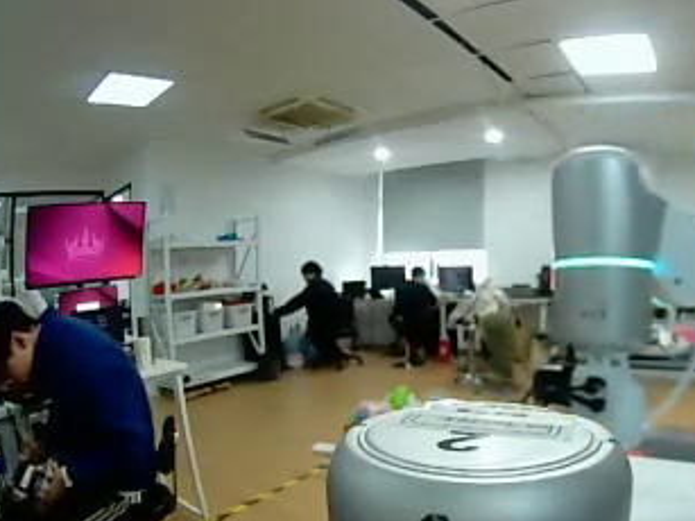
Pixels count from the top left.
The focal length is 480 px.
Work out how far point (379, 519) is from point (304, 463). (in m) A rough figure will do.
About 2.8 meters

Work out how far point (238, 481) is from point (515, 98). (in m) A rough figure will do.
About 3.7 meters

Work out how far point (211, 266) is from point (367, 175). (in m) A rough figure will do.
About 2.4 meters

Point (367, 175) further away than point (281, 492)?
Yes

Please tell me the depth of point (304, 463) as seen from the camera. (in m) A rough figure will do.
About 2.6 meters

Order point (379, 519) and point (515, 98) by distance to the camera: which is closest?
Point (379, 519)

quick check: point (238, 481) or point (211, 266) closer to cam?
Point (238, 481)

